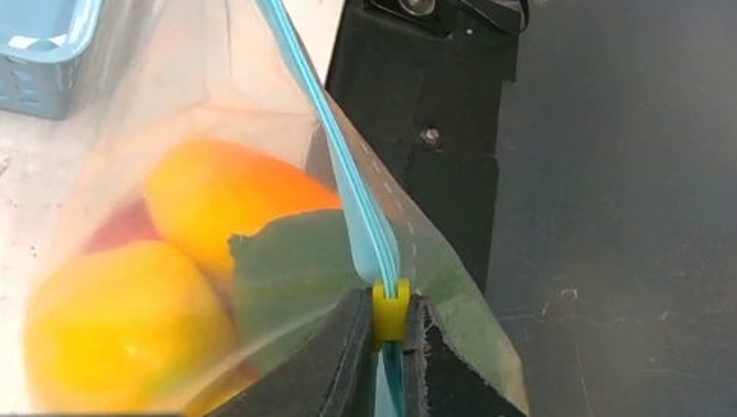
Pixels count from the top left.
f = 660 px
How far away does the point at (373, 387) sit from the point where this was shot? 11.4 centimetres
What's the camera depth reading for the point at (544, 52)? 52.0 centimetres
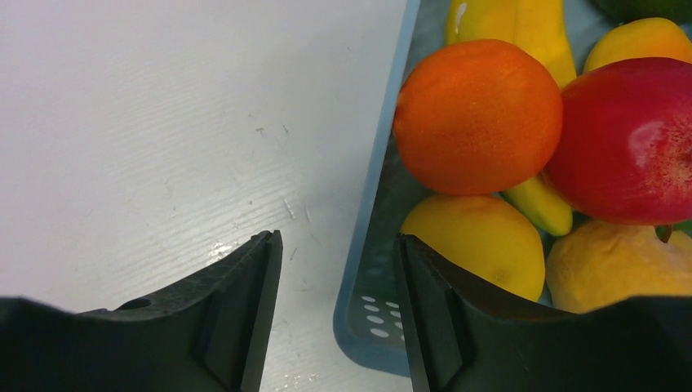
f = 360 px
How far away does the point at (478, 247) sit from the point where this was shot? 16.0 centimetres
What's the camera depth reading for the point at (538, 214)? 20.1 centimetres
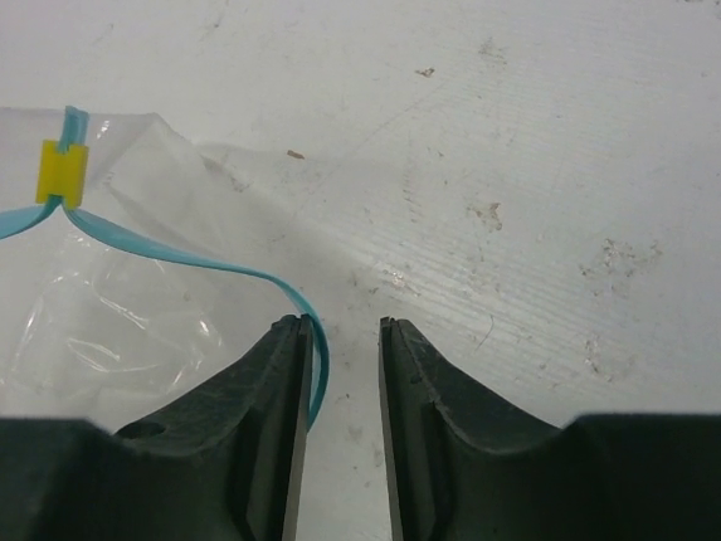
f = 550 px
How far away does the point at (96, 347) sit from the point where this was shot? 34.9 centimetres
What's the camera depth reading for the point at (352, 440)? 28.9 centimetres
